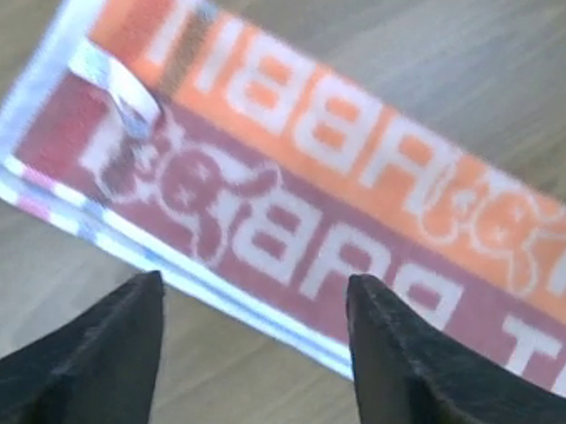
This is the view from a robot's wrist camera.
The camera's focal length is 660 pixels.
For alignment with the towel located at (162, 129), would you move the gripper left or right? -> left
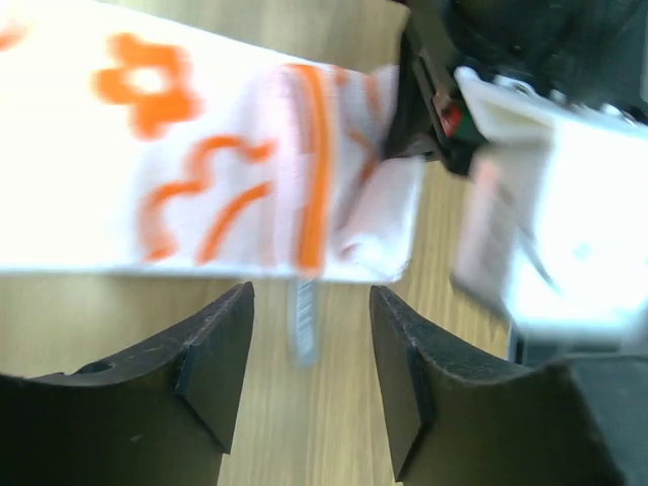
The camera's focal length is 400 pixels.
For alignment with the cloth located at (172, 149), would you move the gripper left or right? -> left
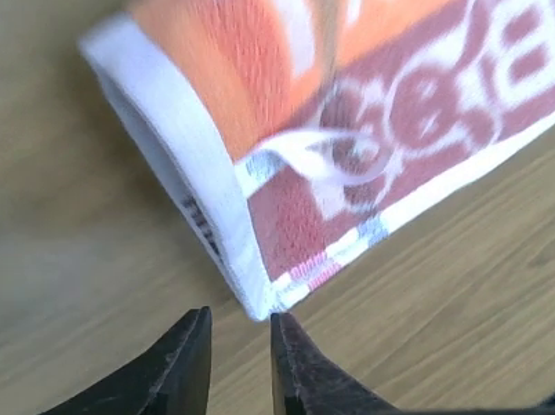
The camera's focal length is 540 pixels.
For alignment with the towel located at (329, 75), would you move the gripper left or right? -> right
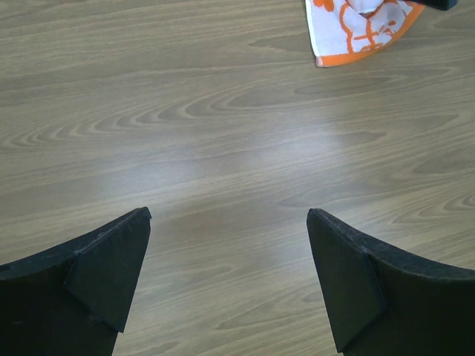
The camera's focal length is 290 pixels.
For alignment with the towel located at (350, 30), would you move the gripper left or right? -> right
